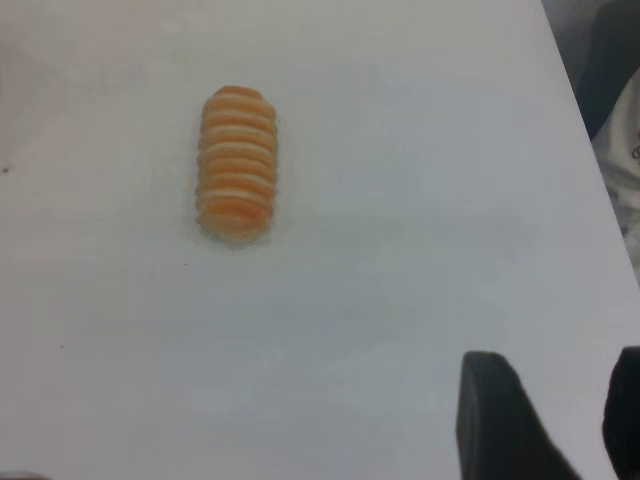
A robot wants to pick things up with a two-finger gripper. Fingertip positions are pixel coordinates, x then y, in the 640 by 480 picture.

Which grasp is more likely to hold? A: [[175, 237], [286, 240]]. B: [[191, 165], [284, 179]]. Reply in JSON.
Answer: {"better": "B", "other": "slips"}

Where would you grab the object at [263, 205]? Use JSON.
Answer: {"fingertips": [[185, 164], [288, 168]]}

